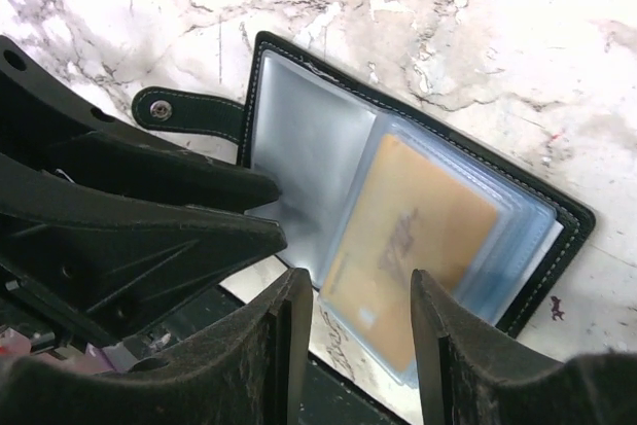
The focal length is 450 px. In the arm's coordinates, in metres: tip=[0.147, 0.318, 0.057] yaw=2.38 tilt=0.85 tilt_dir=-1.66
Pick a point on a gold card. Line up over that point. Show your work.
Gold card: at (422, 220)
Where the gripper would land: (414, 251)
Error right in the picture ≈ 0.002 m
Error up in the picture ≈ 0.013 m
Picture right, in the arm's axes = (cos(yaw), sin(yaw)) = (cos(2.38), sin(2.38)) = (-0.724, 0.690)
Picture up, in the arm's axes = (-sin(yaw), cos(yaw)) = (-0.690, -0.724)
Move = error right × picture right + error up × picture up = 0.002 × (-0.724, 0.690) + 0.013 × (-0.690, -0.724) = (-0.010, -0.008) m
Target = tip + move = (0.147, 0.318) + (-0.010, -0.008) = (0.137, 0.310) m
Length of the move = √((-0.010)² + (-0.008)²) = 0.013 m
Lined up before moving (within 0.02 m)? 0.013 < 0.02, so yes
